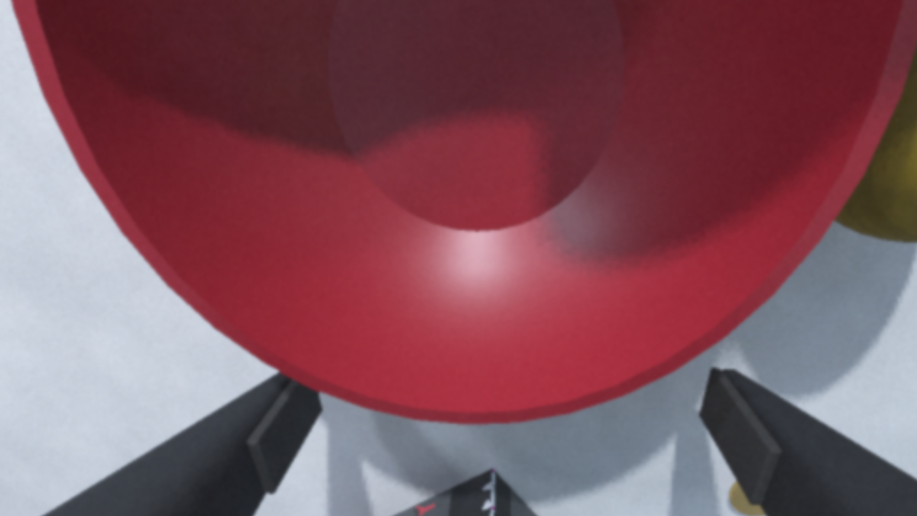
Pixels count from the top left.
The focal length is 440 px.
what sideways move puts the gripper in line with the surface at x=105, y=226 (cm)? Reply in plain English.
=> The left-right offset of the surface at x=105, y=226 with respect to the end effector is 10.0 cm to the left.
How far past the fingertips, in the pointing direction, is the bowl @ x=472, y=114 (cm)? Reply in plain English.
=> The axial distance from the jaws to the bowl @ x=472, y=114 is 0.8 cm.
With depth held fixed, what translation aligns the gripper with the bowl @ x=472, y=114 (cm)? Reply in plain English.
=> The in-plane displacement between the gripper axis and the bowl @ x=472, y=114 amounts to 0.8 cm to the left and 6.3 cm up.
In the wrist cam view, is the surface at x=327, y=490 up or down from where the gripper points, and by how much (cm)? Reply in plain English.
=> Measured in the wrist cam image, the surface at x=327, y=490's vertical distance from the end effector's aim line is 5.5 cm down.
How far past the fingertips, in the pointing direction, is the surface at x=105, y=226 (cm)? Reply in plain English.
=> Along the gripper's pointing direction, the surface at x=105, y=226 lies ahead of the fingertips by 1.2 cm.
